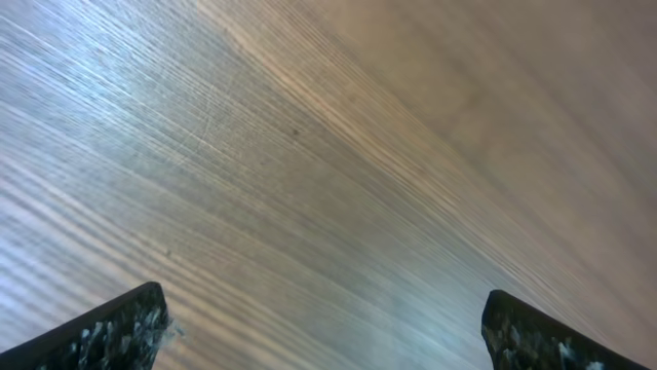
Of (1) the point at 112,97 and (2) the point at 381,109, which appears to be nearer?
(1) the point at 112,97

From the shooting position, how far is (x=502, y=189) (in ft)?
0.904

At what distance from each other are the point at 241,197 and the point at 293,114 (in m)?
0.063

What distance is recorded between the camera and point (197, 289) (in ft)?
0.653

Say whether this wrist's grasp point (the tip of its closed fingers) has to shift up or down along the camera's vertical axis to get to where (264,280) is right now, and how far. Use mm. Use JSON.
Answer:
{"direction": "down", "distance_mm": 26}

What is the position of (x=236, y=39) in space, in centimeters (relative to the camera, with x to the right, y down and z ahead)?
(-5.7, -9.0, 20.4)

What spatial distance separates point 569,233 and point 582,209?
2.8 cm

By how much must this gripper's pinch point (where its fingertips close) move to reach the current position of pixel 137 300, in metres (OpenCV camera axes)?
(-0.046, -0.006, -0.014)

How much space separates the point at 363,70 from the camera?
0.763 ft

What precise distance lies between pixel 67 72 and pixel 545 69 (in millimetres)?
352

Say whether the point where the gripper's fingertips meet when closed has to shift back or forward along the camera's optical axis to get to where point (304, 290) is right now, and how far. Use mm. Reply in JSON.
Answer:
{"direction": "forward", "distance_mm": 126}

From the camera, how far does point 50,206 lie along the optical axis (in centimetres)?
17.4

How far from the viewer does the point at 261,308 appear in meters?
0.212

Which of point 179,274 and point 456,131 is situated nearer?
point 179,274

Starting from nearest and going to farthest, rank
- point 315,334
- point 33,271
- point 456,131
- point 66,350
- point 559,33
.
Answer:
point 66,350
point 33,271
point 315,334
point 456,131
point 559,33

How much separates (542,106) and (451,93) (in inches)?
3.86

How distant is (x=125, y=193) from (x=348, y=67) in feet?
0.524

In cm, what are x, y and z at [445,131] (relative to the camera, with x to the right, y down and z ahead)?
(8.9, -4.2, 25.6)

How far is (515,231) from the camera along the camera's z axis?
0.281 metres

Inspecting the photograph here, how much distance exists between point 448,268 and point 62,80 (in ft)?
0.907

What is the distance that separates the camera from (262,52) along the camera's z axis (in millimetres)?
209

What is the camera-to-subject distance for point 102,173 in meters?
0.182

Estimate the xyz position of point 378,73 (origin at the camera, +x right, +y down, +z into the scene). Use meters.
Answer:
(0.035, -0.080, 0.236)

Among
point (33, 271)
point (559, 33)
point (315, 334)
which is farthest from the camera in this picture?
point (559, 33)

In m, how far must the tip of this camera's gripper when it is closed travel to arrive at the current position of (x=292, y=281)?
0.128

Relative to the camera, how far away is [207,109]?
19.9 cm
